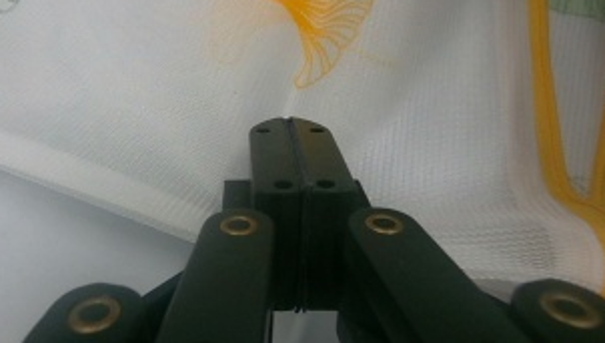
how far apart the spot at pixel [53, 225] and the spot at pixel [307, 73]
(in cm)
7.7 cm

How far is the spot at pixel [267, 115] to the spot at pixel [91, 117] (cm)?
4.7 cm

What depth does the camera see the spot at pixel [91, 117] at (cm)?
11.1 cm

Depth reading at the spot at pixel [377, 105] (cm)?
11.9 cm

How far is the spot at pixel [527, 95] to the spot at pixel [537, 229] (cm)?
4.1 cm

